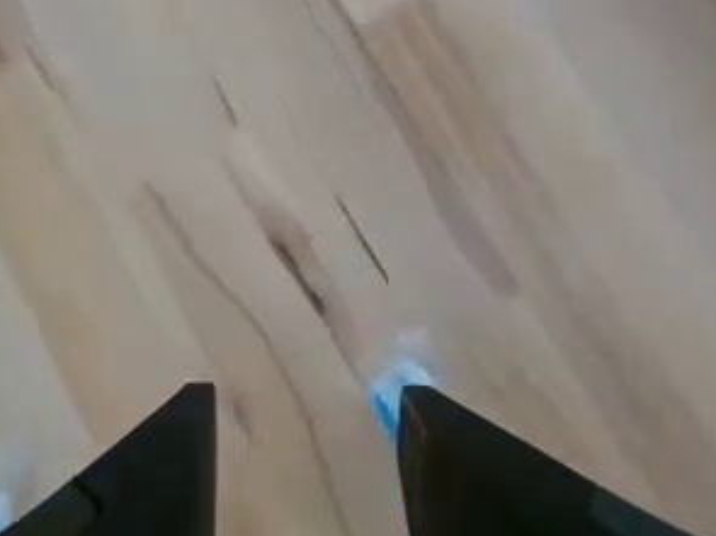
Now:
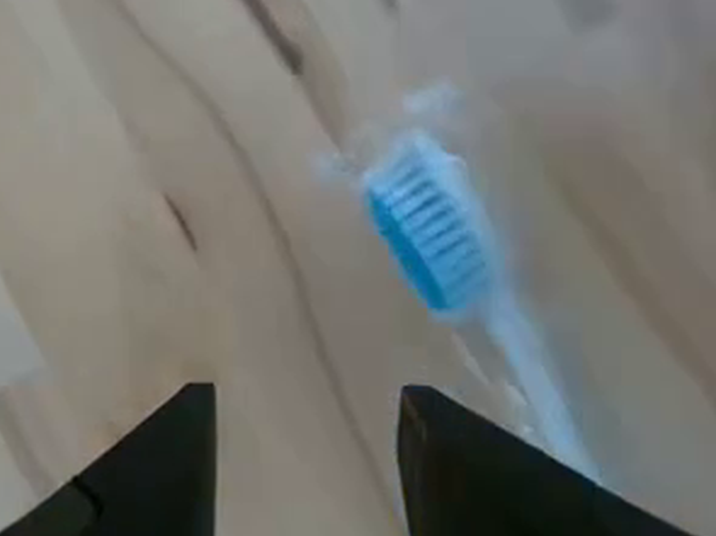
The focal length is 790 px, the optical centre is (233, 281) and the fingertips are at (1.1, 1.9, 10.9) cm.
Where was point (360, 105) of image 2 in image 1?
[364, 339]
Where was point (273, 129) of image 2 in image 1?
[305, 351]
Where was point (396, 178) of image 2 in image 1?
[391, 385]
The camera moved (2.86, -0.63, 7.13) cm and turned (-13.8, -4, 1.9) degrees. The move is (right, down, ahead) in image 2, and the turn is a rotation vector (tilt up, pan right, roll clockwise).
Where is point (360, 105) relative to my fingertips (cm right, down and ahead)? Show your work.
In image 1: (364, 339)
Lens distortion: small
Without the rotation = (364, 339) rotated by (13.8, 4, -1.9) degrees = (422, 141)
Parallax in x = 422 - 360 = 62 px
Pixels from centre = 422 - 233 = 189 px
Depth = (focal length × move right - pixels from centre × move ahead) / parallax = (790 × 2.86 - 189 × 7.13) / 62 = (2259.4 - 1347.57) / 62 = 911.83 / 62 = 14.7 cm
Right of the camera = (x - centre x) × depth / focal length = (360 - 233) × 14.7 / 790 = 2.4 cm
Down from the camera = (y - centre y) × depth / focal length = (105 - 281) × 14.7 / 790 = -3.3 cm
From the fingertips = (right, down, depth) - fingertips = (2.4, -3.3, 14.7) - (1.1, 1.9, 10.9) = (1.3, -5.2, 3.8) cm
Would the fingertips close on that exact spot? no
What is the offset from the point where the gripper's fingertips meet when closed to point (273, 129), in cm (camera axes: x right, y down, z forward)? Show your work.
In image 1: (305, 351)
Lens distortion: small
Without the rotation = (305, 351) rotated by (13.8, 4, -1.9) degrees = (361, 156)
Parallax in x = 361 - 273 = 88 px
Pixels from centre = 361 - 233 = 128 px
Depth = (focal length × move right - pixels from centre × move ahead) / parallax = (790 × 2.86 - 128 × 7.13) / 88 = (2259.4 - 912.64) / 88 = 1346.76 / 88 = 15.3 cm
Right of the camera = (x - centre x) × depth / focal length = (273 - 233) × 15.3 / 790 = 0.8 cm
Down from the camera = (y - centre y) × depth / focal length = (129 - 281) × 15.3 / 790 = -2.9 cm
From the fingertips = (right, down, depth) - fingertips = (0.8, -2.9, 15.3) - (1.1, 1.9, 10.9) = (-0.3, -4.8, 4.4) cm
Would the fingertips close on that exact spot? no
